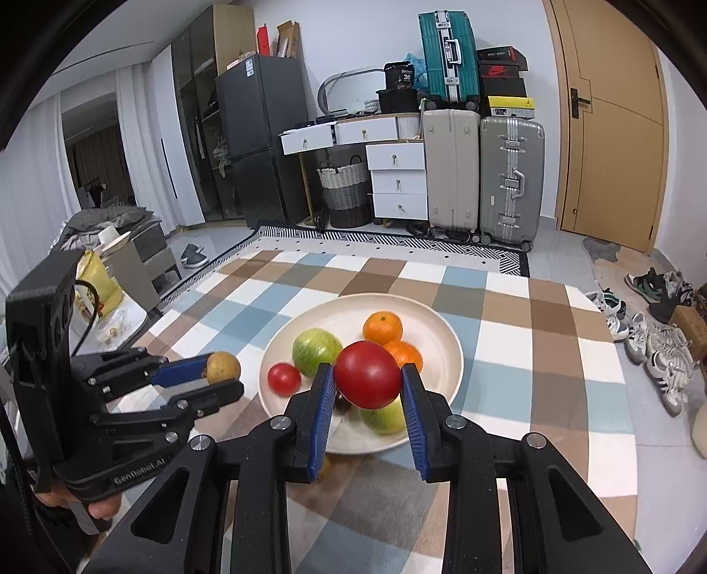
Operator: Tell me if the surface at (503, 186) is nearer to the camera than 2 metres.
Robot: Yes.
Operator: Find the depth of the surface at (334, 121). [metres] Round it.
Robot: 1.3 metres.
Operator: Distance from the surface at (165, 169) to the surface at (302, 371) (metres)? Round it.
Robot: 3.5 metres.
Operator: What's the straight distance from the surface at (334, 121) over to the surface at (275, 164) (metres)? Round it.
Robot: 0.6 metres.
Operator: Checking: how far is the surface at (275, 164) from my camera right now (metres)? Round it.
Robot: 1.7 metres.
Operator: depth of the surface at (153, 167)
[metres] Round it.
Robot: 2.2 metres.
